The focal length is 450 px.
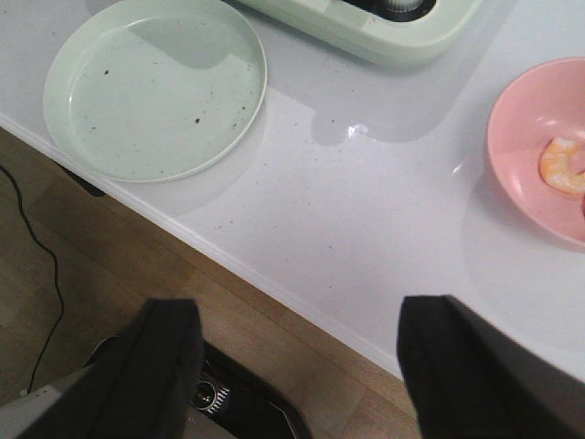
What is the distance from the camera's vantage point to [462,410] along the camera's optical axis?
3.07 inches

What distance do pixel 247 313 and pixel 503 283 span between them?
839 millimetres

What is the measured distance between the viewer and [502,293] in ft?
1.02

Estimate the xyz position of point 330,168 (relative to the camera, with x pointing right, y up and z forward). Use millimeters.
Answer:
(32, 32, 353)

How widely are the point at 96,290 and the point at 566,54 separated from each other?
112.5 cm

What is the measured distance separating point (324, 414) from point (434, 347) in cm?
99.7

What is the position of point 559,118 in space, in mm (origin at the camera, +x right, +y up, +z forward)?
(195, 65, 327)

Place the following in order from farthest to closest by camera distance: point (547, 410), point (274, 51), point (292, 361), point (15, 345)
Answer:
point (15, 345), point (292, 361), point (274, 51), point (547, 410)

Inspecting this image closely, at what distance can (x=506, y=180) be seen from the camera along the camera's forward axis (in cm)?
32.6

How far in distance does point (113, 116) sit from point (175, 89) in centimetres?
5.6

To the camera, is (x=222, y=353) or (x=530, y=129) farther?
(x=222, y=353)

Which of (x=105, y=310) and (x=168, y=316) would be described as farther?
(x=105, y=310)

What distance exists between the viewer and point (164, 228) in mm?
349

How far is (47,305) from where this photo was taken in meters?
1.17

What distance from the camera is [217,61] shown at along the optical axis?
1.279 feet

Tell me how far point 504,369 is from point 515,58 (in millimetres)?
365

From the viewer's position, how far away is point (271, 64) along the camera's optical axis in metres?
0.39

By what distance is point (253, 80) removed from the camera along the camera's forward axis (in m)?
0.38

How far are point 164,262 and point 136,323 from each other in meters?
1.11

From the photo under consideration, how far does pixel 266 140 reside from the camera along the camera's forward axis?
36.5 cm

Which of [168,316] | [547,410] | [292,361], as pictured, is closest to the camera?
[547,410]

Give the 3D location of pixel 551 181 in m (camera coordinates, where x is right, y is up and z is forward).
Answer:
(0.187, 0.020, 0.324)

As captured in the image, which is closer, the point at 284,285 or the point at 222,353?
the point at 284,285
